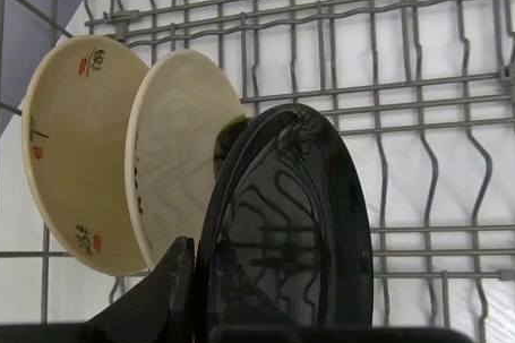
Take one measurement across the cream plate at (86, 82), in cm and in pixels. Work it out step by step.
True size ≈ 13.3 cm
Edges: (82, 261), (86, 35)
Size in pixels = √((86 - 82)² + (261 - 35)²) = 226 px
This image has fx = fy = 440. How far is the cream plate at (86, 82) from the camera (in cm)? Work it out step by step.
Distance = focal length · true size / size in pixels = 440 · 13.3 / 226 = 25.9 cm
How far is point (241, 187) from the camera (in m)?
0.16
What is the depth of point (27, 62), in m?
0.41
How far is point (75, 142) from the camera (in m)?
0.27
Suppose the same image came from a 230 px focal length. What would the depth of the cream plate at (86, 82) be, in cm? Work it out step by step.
Distance = focal length · true size / size in pixels = 230 · 13.3 / 226 = 13.5 cm
